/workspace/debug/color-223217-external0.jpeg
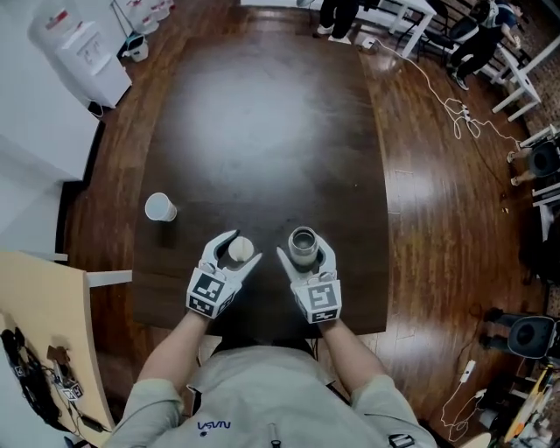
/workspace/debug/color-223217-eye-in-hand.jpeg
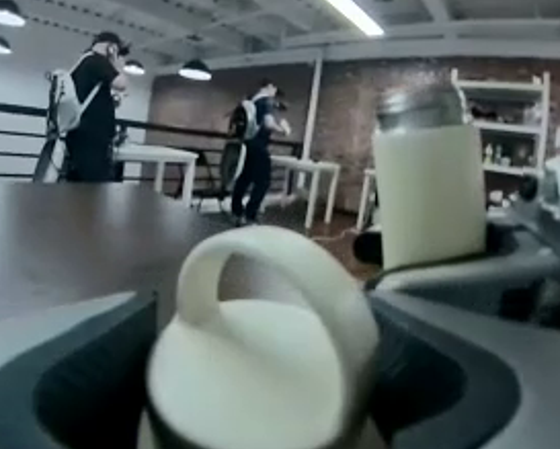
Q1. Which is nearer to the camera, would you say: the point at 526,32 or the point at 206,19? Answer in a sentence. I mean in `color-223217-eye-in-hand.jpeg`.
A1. In the comparison between the point at 526,32 and the point at 206,19, the closer to the camera is the point at 526,32.

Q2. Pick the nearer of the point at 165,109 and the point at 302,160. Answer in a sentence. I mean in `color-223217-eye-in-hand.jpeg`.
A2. Measured from the camera, the closer of the point at 165,109 and the point at 302,160 is the point at 302,160.

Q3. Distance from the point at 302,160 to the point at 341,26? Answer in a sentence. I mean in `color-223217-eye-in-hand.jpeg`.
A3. distance from the point at 341,26 to the point at 302,160 is roughly 2.10 m

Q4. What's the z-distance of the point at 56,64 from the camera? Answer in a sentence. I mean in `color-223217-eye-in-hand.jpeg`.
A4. The distance between the lens and the point at 56,64 is 4.39 m.

